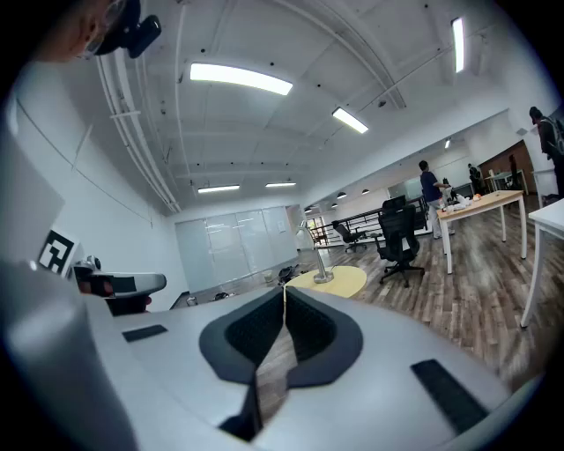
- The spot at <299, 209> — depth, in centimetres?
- The spot at <299, 209> has a depth from the camera of 639.1 cm.
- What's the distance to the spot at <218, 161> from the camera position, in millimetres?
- From the viewpoint of this photo, the spot at <218, 161> is 3731 mm away.
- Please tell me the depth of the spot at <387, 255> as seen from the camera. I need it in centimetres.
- Seen from the camera, the spot at <387, 255> lies at a depth of 146.3 cm.
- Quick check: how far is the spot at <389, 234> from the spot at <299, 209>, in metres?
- The spot at <299, 209> lies at a distance from the spot at <389, 234> of about 5.080 m.
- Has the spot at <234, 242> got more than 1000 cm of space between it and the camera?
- no
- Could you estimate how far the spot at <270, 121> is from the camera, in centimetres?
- Along the camera's viewing axis, the spot at <270, 121> is 278.7 cm out.
